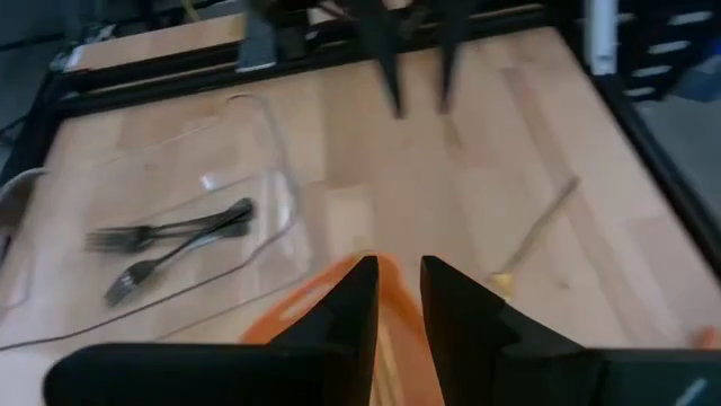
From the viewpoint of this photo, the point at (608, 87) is 16.7 in away.
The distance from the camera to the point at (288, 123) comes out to 18.3 in.
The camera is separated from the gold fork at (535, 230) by 13.7 in.
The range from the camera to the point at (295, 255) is 14.6 in.
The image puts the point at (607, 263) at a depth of 12.8 in.
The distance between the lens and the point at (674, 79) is 22.7 in.
